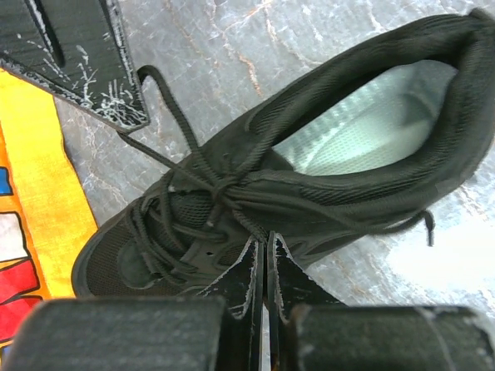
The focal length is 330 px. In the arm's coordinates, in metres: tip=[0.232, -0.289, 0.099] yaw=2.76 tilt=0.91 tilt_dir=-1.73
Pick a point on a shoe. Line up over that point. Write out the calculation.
Shoe: at (343, 158)
Going straight down, the gripper lands at: (303, 226)
Gap right in the picture ≈ 0.030 m
Gap up in the picture ≈ 0.042 m
Picture right, in the arm's axes = (cos(yaw), sin(yaw)) = (cos(2.76), sin(2.76)) = (-0.928, 0.372)
Picture up, in the arm's axes = (-sin(yaw), cos(yaw)) = (-0.372, -0.928)
Move = gap right * picture right + gap up * picture up = 0.030 * (-0.928, 0.372) + 0.042 * (-0.372, -0.928) = (-0.043, -0.028) m
Goal = tip + move = (0.232, -0.289) + (-0.043, -0.028) = (0.189, -0.317) m
Distance to move = sqrt((-0.043)^2 + (-0.028)^2) = 0.051 m
Already lined up (within 0.02 m)? 0.051 >= 0.02, so no
